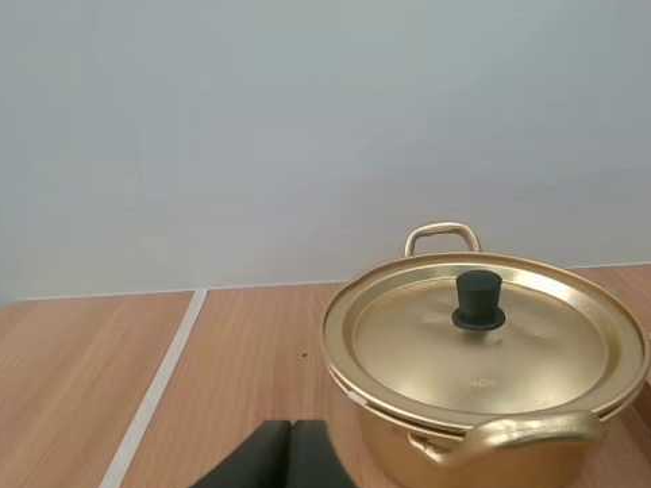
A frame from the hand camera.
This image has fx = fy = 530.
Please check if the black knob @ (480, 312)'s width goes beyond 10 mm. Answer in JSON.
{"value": true}

